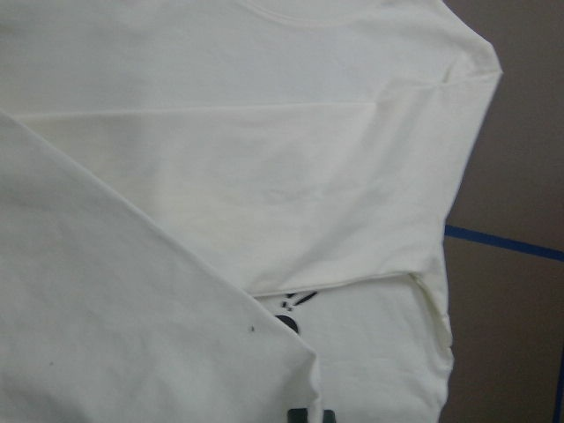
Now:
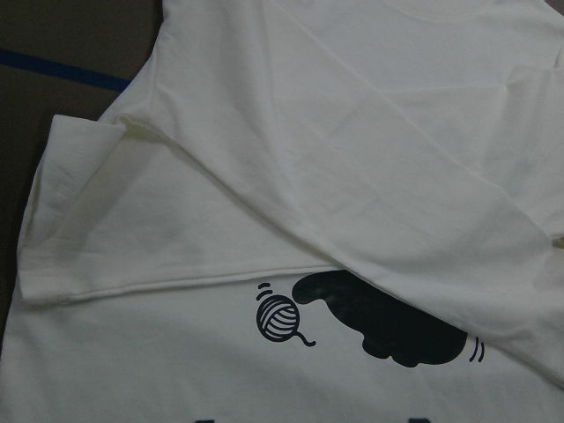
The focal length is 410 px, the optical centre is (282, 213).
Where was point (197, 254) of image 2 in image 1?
out of view
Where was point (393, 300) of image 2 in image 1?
out of view
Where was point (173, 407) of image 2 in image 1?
out of view
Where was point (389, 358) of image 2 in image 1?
out of view
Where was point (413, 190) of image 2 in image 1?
out of view
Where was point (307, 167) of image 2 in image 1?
out of view
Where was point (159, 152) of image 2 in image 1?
out of view
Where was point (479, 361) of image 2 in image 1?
out of view
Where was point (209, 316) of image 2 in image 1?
out of view
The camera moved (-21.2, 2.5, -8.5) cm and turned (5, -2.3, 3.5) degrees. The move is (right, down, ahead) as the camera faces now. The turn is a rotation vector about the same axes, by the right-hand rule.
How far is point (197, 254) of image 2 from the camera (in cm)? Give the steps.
Same point in image 1: out of view, so can't triangulate
Estimated depth ≈ 21.8 cm
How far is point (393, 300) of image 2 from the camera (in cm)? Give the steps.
Same point in image 1: out of view, so can't triangulate
Estimated depth ≈ 25.1 cm
